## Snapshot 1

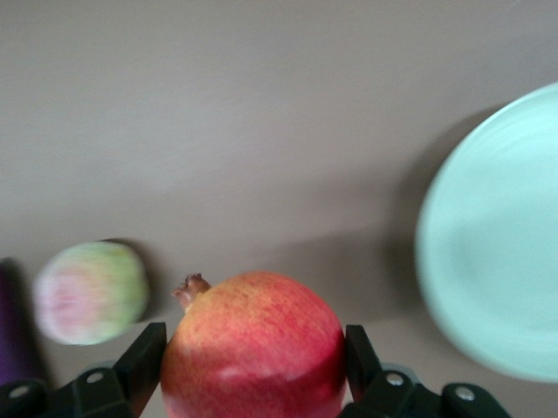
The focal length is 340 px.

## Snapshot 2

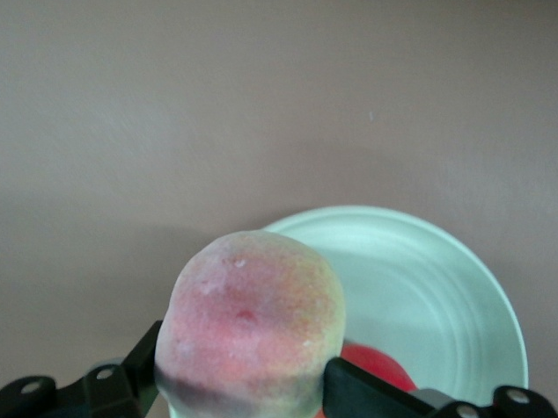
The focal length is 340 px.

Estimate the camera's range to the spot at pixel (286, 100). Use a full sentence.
From the viewpoint of this photo, the spot at pixel (286, 100) is 23.6 cm away.
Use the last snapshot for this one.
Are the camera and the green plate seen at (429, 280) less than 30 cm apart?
Yes.
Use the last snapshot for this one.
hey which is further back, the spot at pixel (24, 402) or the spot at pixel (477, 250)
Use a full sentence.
Checking the spot at pixel (24, 402) against the spot at pixel (477, 250), the farther from the camera turns out to be the spot at pixel (477, 250).
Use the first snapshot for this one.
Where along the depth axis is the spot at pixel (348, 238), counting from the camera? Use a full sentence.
The image puts the spot at pixel (348, 238) at a depth of 28.5 cm.
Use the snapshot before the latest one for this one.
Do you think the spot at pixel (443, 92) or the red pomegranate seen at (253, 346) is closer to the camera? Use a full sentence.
Comparing the spot at pixel (443, 92) with the red pomegranate seen at (253, 346), the nearer to the camera is the red pomegranate seen at (253, 346).
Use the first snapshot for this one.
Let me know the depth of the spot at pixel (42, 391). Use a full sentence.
From the lens, the spot at pixel (42, 391) is about 10.4 cm away.
